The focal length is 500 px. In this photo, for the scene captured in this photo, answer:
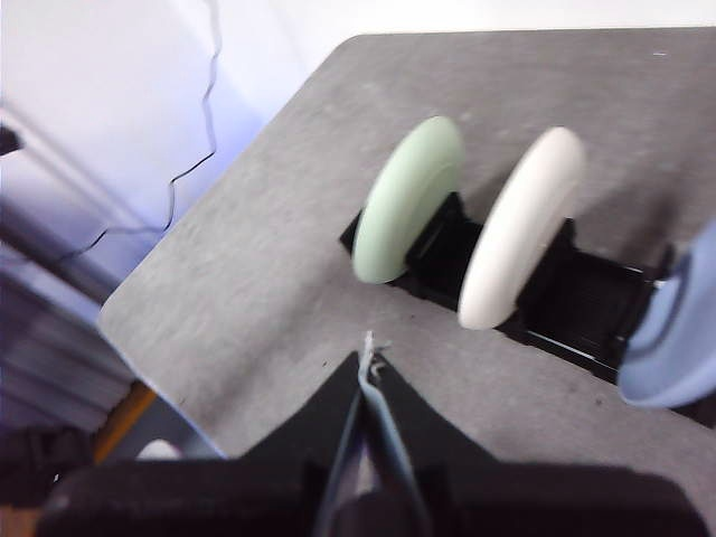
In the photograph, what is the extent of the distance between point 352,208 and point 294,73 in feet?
2.271

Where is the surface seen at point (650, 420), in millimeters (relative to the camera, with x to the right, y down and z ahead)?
(239, 129, 427)

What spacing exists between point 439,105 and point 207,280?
1.510ft

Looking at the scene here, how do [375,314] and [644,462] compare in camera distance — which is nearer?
[644,462]

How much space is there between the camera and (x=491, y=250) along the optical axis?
380 mm

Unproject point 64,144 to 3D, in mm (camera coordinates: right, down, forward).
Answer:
(-733, -296, 1228)

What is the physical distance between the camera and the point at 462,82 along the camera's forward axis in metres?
0.813

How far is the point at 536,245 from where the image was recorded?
0.416 meters

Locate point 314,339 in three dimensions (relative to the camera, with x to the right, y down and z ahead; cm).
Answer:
(-6.6, 9.2, 63.6)

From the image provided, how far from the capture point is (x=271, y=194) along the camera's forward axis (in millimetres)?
864

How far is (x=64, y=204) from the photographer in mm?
1301

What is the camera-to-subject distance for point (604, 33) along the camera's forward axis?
0.731 m

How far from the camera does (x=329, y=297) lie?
66.7 centimetres

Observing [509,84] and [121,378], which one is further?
[121,378]

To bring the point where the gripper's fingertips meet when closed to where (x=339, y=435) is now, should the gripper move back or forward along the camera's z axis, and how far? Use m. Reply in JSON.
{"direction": "back", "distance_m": 0.047}

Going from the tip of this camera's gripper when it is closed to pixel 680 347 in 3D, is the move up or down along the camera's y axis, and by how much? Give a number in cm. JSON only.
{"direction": "down", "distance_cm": 4.1}

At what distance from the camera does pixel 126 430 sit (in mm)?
1827

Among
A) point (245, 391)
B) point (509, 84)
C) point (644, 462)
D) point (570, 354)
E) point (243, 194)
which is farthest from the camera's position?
point (243, 194)

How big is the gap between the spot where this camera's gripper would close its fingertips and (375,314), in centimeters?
48.6

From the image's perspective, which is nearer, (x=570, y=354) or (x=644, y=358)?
(x=644, y=358)

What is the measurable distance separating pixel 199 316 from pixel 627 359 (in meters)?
0.572

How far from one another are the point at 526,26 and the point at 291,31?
573mm

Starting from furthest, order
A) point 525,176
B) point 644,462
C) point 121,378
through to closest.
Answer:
1. point 121,378
2. point 644,462
3. point 525,176

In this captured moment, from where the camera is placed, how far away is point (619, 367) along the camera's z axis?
0.438 m

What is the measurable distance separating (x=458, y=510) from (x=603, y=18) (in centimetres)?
85.0

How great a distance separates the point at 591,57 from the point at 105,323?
85.9 centimetres

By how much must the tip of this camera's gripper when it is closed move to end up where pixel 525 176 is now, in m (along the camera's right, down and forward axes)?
(0.118, -0.094, 0.244)
